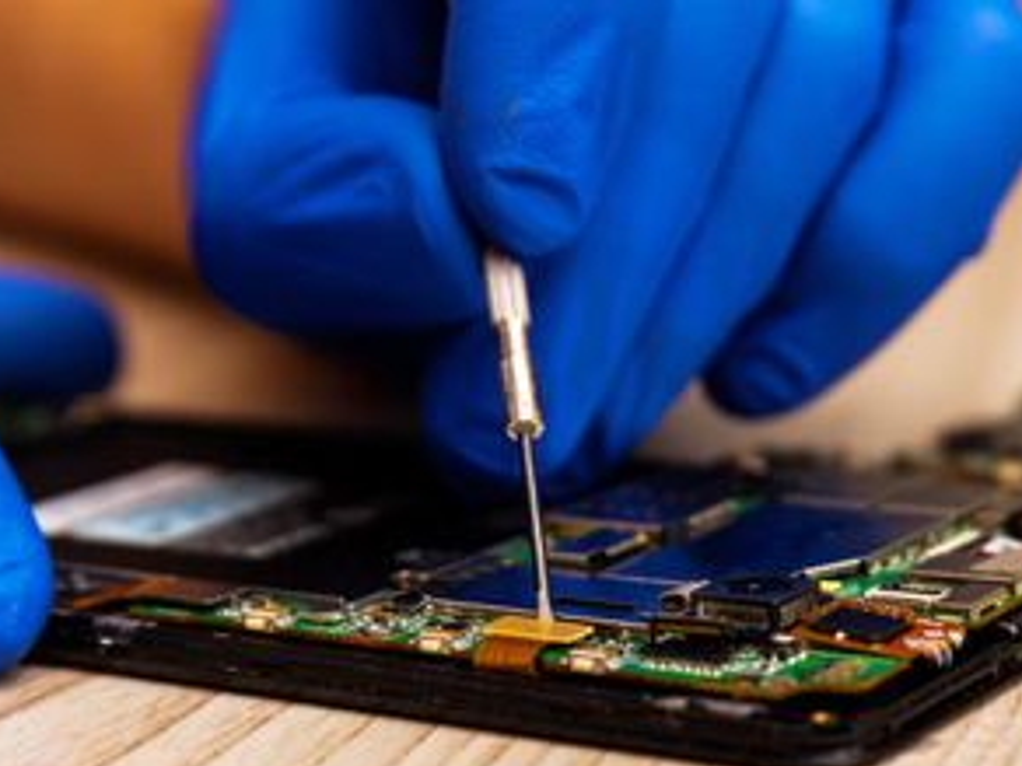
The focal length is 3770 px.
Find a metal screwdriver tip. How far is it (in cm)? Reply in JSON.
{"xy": [523, 400], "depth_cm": 38.3}
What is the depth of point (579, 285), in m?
0.42
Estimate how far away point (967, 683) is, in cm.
34.3
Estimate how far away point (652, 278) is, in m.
0.43
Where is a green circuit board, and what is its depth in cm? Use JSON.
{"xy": [698, 585], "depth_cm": 35.8}
